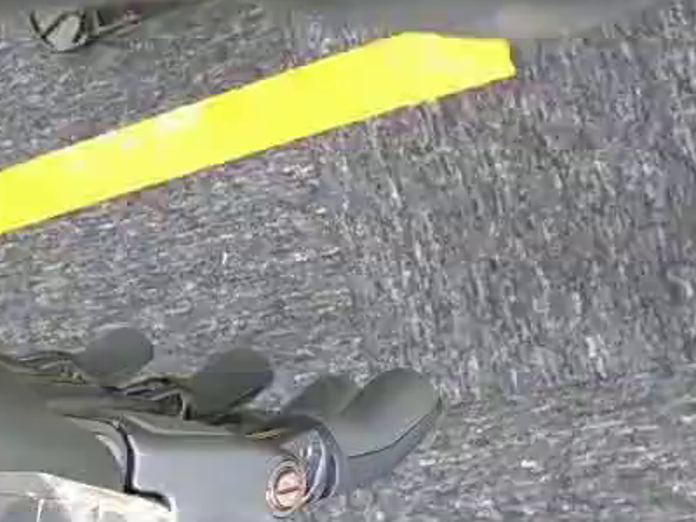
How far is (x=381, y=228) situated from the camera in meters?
0.697

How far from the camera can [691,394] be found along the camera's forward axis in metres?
0.696

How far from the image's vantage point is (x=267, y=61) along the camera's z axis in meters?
0.701

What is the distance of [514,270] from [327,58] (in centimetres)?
25.2

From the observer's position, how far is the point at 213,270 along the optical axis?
2.341 feet

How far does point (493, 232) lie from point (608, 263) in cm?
9.6

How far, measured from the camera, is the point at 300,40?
0.697m

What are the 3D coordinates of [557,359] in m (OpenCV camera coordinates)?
(0.176, 0.084, 0.699)

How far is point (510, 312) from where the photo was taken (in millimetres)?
698

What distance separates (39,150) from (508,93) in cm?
45.3

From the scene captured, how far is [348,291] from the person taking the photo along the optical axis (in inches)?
27.79

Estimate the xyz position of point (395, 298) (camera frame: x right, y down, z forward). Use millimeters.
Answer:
(40, 33, 703)

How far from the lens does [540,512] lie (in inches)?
28.16

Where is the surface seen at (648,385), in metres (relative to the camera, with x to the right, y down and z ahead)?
(0.248, 0.103, 0.697)

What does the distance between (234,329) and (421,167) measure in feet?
0.755

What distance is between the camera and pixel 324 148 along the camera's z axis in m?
0.696

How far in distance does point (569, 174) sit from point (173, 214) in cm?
35.6

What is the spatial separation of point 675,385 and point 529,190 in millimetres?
202
